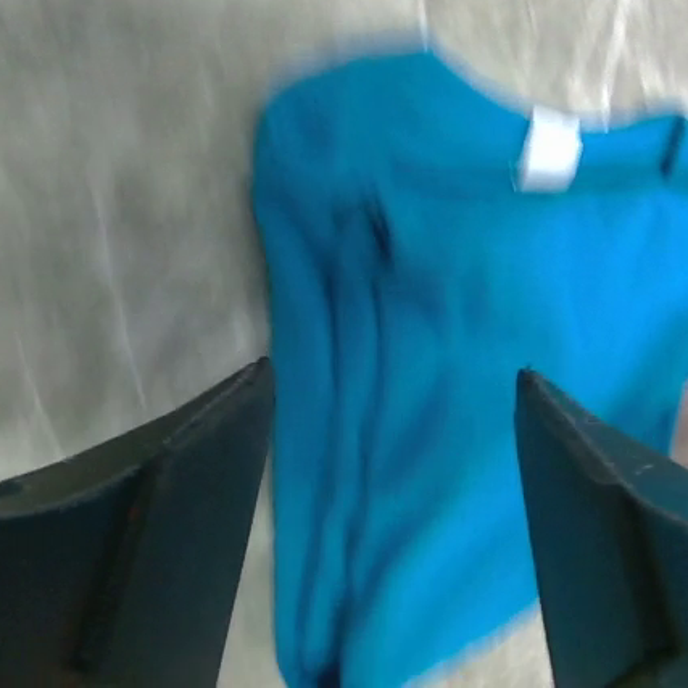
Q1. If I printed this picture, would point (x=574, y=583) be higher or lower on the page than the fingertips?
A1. lower

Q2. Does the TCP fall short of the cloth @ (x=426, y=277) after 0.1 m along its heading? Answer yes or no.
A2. no

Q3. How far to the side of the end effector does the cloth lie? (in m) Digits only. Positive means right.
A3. +0.008

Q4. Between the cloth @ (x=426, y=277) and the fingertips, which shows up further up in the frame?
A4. the cloth @ (x=426, y=277)

